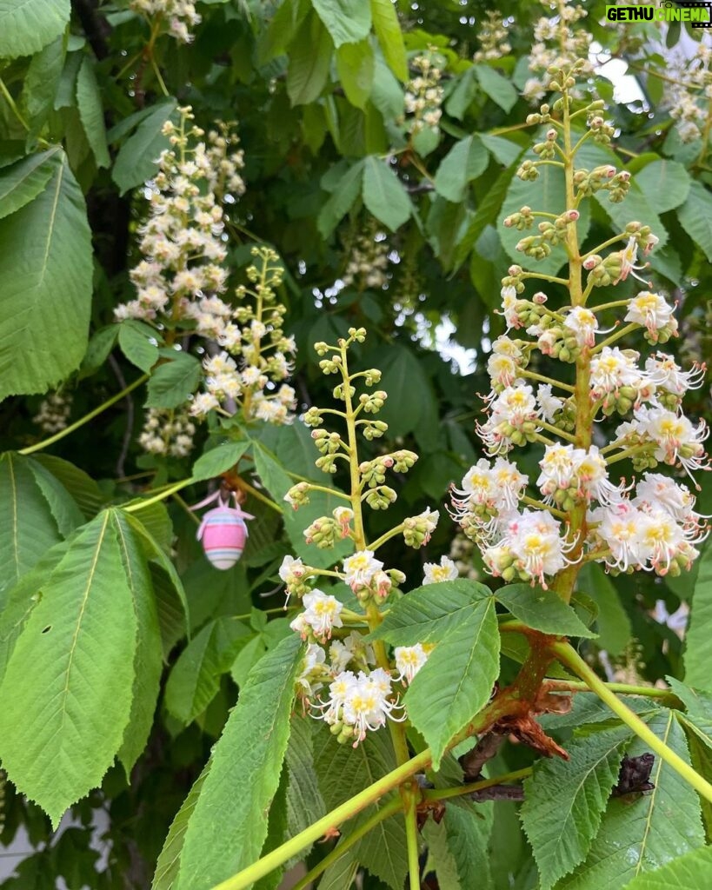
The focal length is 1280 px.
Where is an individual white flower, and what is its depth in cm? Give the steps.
Location: (535, 545)
Endpoints: (522, 511), (546, 587)
Span in the image = √((546 − 522)² + (587 − 511)²) = 80 px
True span ≈ 3.1 cm
Distance = focal length × true span ÷ span in the image = 1280 × 3.1 ÷ 80 = 49.6 cm
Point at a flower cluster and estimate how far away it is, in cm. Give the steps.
Location: (568, 415)
Endpoints: (579, 561), (583, 67)
Span in the image = √((583 − 579)² + (561 − 67)²) = 494 px
True span ≈ 20.4 cm
Distance = focal length × true span ÷ span in the image = 1280 × 20.4 ÷ 494 = 52.9 cm
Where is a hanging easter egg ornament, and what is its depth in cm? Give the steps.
Location: (223, 529)
Endpoints: (222, 488), (223, 569)
Span in the image = √((223 − 222)² + (569 − 488)²) = 81 px
True span ≈ 5.5 cm
Distance = focal length × true span ÷ span in the image = 1280 × 5.5 ÷ 81 = 86.9 cm
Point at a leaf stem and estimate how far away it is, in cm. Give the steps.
Location: (610, 687)
Endpoints: (545, 683), (674, 694)
Span in the image = √((674 − 545)² + (694 − 683)²) = 129 px
True span ≈ 5.6 cm
Distance = focal length × true span ÷ span in the image = 1280 × 5.6 ÷ 129 = 55.6 cm
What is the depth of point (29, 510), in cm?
83.7
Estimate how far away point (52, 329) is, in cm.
83.8
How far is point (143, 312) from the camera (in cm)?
98.6
